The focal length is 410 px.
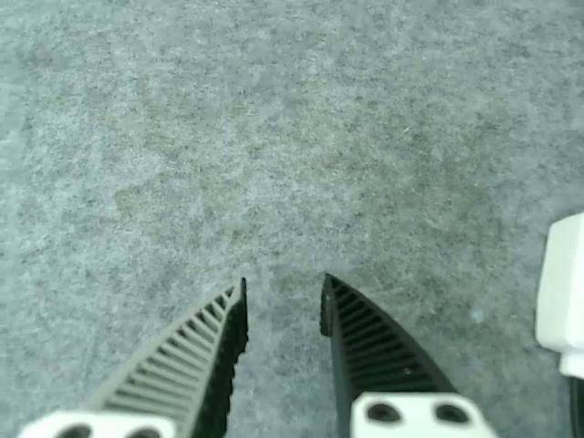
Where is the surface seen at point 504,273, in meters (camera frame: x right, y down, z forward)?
(0.091, 0.024, 0.172)

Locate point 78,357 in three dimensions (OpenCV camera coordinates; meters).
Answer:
(-0.082, 0.056, 0.167)

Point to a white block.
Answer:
[565,284]

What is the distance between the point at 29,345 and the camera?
0.167 m

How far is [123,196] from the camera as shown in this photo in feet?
0.587

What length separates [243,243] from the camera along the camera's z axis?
175 millimetres

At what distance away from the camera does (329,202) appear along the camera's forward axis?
0.177m

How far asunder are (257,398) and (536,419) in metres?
0.110

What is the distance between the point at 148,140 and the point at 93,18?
0.209 feet

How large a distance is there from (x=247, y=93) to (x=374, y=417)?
147 mm

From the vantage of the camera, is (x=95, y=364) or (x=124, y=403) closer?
(x=124, y=403)

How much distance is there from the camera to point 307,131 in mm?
183

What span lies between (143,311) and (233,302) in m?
0.070

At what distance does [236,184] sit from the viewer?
0.179m

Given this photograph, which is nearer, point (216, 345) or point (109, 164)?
point (216, 345)

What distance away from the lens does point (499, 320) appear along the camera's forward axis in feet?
0.555

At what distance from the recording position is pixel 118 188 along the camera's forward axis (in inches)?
7.07
